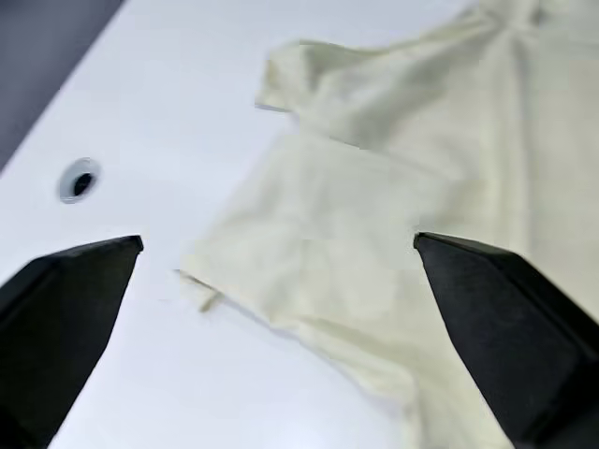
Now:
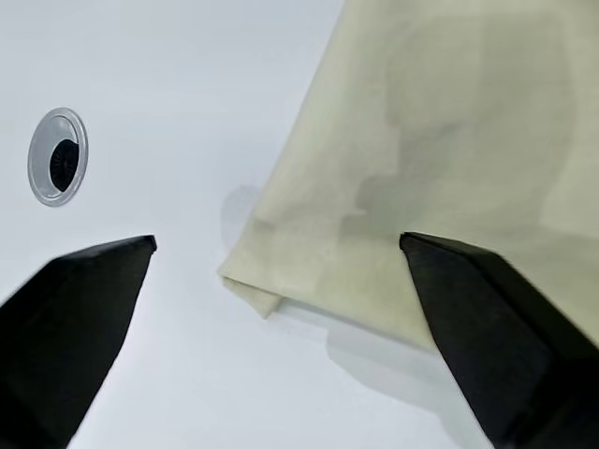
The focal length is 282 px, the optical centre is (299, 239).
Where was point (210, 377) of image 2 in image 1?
[123, 316]
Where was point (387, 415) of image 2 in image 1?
[202, 337]
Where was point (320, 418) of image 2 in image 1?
[172, 339]
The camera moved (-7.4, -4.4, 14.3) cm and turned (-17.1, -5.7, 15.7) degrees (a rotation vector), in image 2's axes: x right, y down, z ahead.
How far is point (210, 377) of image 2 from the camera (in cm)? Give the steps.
In image 1: (123, 316)
Lens distortion: small
Corrected for the turn = (123, 316) rotated by (17.1, 5.7, -15.7) degrees = (181, 266)
Disparity in y = 266 - 377 = -111 px
Pixels from centre = 266 - 239 = 27 px
Depth = (focal length · move down - pixels from centre · move ahead) / disparity = (282 · (-4.4) - 27 · 14.3) / (-111) = (-1240.8 - 386.1) / (-111) = -1626.9 / (-111) = 14.7 cm
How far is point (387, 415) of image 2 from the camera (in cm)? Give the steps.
In image 1: (202, 337)
Lens distortion: small
Corrected for the turn = (202, 337) rotated by (17.1, 5.7, -15.7) degrees = (254, 265)
Disparity in y = 265 - 415 = -150 px
Pixels from centre = 265 - 239 = 26 px
Depth = (focal length · move down - pixels from centre · move ahead) / disparity = (282 · (-4.4) - 26 · 14.3) / (-150) = (-1240.8 - 371.8) / (-150) = -1612.6 / (-150) = 10.8 cm
